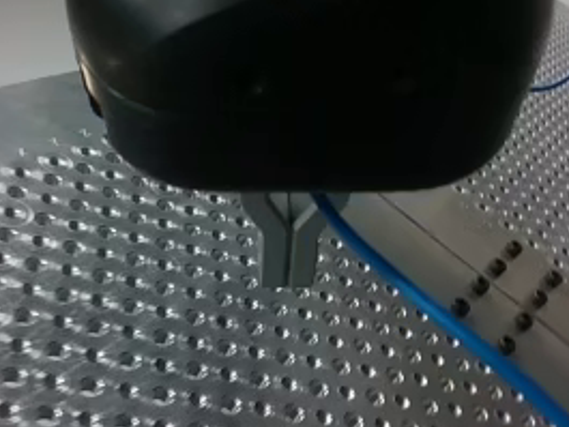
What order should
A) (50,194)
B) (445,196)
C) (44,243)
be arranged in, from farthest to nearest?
(445,196), (50,194), (44,243)

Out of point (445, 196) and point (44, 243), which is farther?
point (445, 196)

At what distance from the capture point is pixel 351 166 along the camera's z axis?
8.7 centimetres

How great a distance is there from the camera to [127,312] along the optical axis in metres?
0.280

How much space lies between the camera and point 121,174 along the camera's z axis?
13.27 inches

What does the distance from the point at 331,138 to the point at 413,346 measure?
0.265 m

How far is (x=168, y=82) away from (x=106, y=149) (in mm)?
282

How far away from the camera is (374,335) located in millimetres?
326

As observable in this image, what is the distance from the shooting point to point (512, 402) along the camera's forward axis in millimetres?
332

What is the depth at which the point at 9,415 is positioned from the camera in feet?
0.732

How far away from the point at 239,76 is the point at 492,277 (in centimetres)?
35.8

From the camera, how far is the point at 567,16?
0.939m

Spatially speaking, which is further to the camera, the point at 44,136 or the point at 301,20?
the point at 44,136

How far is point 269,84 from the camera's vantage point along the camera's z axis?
0.077 m

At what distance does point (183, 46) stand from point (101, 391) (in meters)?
0.200

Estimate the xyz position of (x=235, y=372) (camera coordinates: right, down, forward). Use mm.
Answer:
(-21, 68, 275)

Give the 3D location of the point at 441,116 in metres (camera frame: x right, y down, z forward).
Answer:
(0.019, -0.012, 0.083)

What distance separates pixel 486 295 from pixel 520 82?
32.4cm

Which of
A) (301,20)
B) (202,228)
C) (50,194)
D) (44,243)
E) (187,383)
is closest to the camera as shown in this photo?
(301,20)

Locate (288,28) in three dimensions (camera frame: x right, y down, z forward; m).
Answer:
(0.000, -0.020, 0.072)

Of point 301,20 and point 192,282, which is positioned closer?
point 301,20

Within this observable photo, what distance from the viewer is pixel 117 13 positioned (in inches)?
2.96

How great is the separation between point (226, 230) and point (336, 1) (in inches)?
10.70
